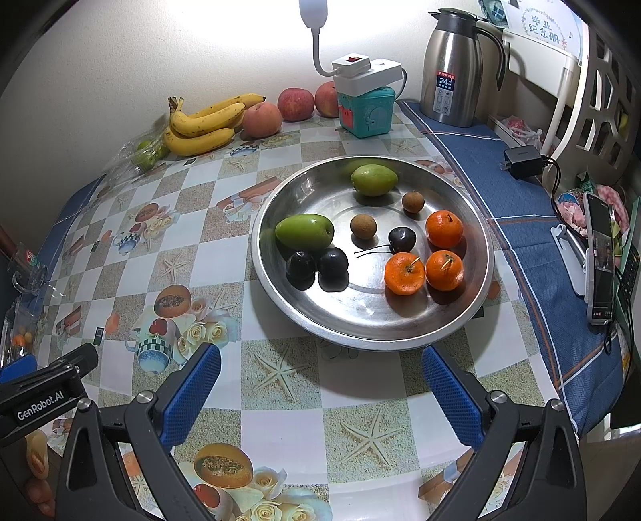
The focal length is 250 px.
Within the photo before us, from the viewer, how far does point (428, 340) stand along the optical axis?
15.9 centimetres

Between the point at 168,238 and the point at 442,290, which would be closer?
the point at 442,290

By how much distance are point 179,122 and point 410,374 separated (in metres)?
0.546

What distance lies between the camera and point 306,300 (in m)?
0.215

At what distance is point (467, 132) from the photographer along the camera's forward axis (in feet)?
1.225

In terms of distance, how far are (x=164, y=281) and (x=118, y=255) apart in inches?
5.46

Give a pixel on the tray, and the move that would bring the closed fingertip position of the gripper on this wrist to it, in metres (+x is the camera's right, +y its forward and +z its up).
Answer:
(477, 225), offset (0.162, 0.083, 0.089)

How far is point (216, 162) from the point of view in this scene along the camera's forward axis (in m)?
0.363

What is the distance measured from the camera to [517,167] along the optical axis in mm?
277

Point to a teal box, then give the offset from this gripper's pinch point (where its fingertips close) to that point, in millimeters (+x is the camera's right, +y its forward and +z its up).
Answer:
(367, 114), offset (74, 190, 288)

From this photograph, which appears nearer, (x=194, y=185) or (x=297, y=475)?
(x=297, y=475)

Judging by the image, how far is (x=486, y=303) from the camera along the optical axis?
19.8 cm

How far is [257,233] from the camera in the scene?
22.6 cm

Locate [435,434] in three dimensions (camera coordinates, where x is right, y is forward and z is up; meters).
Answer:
(0.090, 0.147, -0.124)

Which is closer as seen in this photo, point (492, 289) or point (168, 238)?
point (492, 289)

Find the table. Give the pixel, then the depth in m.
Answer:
(281, 405), 0.174 m

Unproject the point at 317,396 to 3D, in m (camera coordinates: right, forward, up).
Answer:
(-0.002, 0.176, -0.095)

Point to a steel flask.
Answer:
(455, 66)

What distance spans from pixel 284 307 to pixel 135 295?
21.1 centimetres

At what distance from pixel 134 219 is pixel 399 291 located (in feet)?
1.372

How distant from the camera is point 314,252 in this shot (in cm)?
23.6
